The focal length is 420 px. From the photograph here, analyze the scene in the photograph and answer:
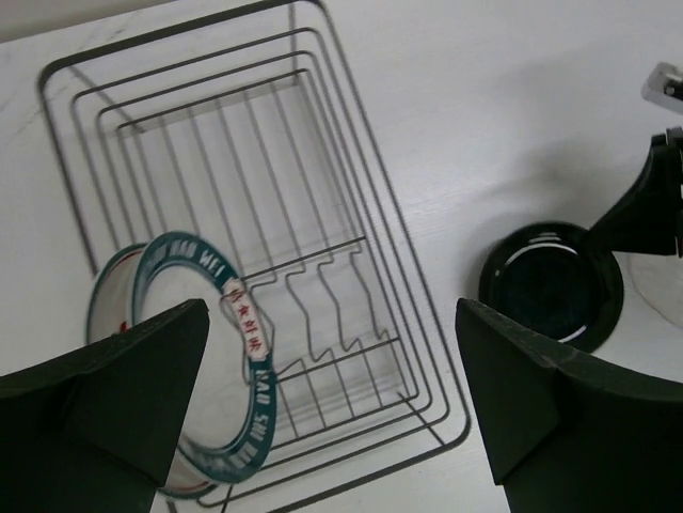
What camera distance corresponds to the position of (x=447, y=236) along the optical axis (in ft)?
1.51

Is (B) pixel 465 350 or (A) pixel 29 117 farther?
(A) pixel 29 117

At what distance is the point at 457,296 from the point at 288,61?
320mm

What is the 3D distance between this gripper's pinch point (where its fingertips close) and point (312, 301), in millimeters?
298

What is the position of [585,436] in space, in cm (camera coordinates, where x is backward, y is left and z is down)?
(-7.0, -4.1, 2.9)

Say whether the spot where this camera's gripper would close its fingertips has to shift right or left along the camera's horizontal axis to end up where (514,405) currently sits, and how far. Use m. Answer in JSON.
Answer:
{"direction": "right", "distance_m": 0.047}

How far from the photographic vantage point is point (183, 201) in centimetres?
44.2

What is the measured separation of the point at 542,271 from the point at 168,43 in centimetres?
48.2

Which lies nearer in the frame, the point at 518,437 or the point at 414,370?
the point at 518,437

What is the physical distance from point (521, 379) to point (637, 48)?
0.57 m

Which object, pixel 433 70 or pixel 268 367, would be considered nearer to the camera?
pixel 268 367

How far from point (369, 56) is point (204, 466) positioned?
1.419ft

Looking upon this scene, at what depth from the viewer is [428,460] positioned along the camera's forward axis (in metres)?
0.44

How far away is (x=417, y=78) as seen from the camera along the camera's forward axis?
18.51 inches

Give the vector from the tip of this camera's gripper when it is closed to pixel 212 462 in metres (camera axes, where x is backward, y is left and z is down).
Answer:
(-0.135, 0.084, 0.120)

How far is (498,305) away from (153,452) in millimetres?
397

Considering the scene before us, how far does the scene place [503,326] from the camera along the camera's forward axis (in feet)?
0.36

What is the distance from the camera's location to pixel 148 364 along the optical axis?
4.24 inches

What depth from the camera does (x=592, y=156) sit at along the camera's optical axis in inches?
18.74

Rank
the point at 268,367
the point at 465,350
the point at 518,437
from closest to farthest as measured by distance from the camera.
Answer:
the point at 518,437 → the point at 465,350 → the point at 268,367

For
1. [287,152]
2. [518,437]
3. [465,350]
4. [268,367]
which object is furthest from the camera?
[287,152]

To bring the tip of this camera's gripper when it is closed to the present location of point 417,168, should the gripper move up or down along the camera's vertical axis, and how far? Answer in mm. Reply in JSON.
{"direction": "up", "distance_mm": 120}

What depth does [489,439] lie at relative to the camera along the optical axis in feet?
0.38

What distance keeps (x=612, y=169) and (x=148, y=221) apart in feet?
1.71

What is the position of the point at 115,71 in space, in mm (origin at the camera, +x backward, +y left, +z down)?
(-449, 248, -208)

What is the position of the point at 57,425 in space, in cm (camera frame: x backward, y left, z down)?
(-7.4, 5.2, 2.9)

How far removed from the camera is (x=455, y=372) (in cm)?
45.0
